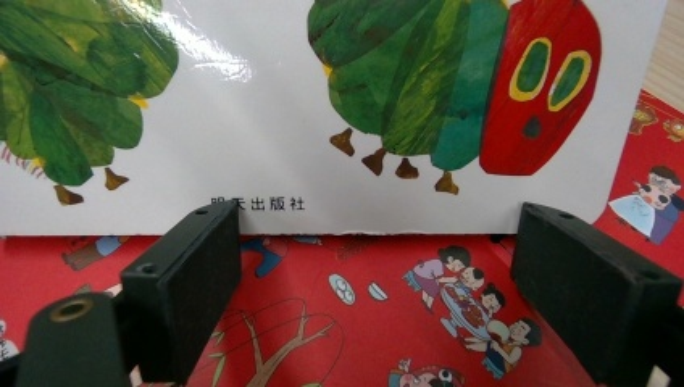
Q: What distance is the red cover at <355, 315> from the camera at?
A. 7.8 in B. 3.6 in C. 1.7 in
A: B.
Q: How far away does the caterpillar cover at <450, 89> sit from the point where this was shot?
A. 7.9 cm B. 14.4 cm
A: A.
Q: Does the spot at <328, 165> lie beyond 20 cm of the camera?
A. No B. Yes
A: A.
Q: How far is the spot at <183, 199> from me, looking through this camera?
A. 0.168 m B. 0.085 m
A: B.
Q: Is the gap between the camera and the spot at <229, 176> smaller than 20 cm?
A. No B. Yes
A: B.
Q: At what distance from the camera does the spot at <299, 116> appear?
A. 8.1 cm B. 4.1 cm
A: A.
